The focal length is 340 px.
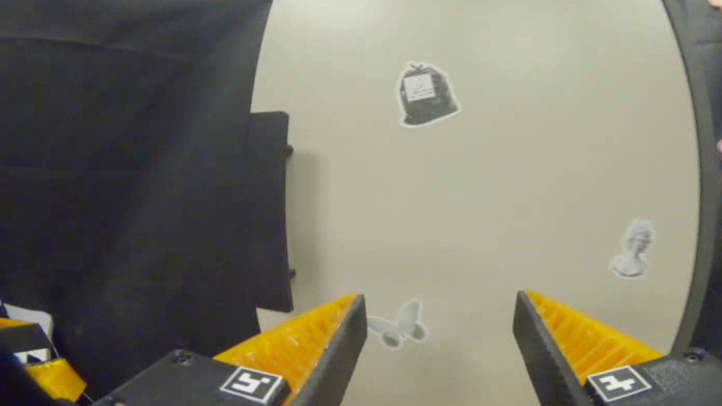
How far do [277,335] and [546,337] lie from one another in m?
0.100

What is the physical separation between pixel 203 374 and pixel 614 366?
12.2 cm

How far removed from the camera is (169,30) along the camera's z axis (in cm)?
40.5

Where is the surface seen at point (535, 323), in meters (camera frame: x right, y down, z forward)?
(0.064, 0.056, 0.109)

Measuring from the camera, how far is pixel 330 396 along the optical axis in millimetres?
97

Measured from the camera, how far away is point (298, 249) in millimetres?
321

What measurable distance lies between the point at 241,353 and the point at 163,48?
52.0 cm

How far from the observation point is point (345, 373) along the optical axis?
0.390 ft

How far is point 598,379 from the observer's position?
0.060 metres

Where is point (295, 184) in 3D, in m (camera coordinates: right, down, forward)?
(-0.065, -0.019, 0.321)

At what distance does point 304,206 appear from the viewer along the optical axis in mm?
318

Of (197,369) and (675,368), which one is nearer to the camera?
(675,368)

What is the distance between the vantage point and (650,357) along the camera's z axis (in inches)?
2.51

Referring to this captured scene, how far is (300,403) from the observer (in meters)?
0.077

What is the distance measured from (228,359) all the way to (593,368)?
0.117 metres
